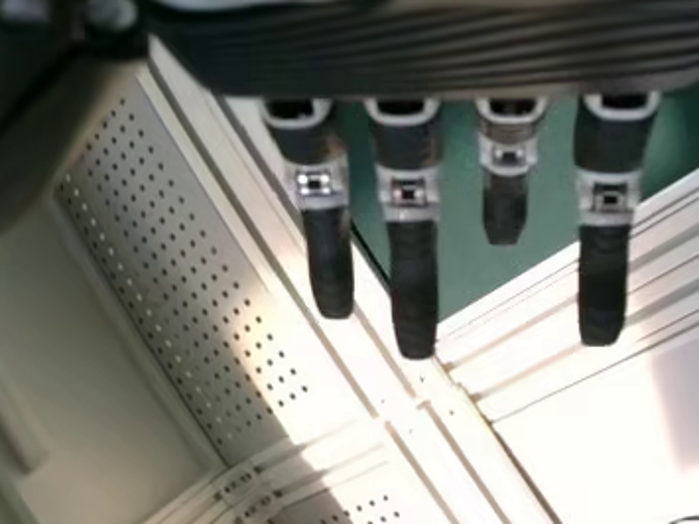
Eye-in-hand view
Of the spot at (304, 414) and the spot at (501, 278), the more distant from the viewpoint is the spot at (304, 414).
Checking the spot at (449, 304) against the spot at (63, 219), the one with less depth is the spot at (449, 304).
The range from the camera to the spot at (229, 306) is 84.1 cm.
In camera coordinates, the spot at (235, 454) has a depth of 92.3 cm.
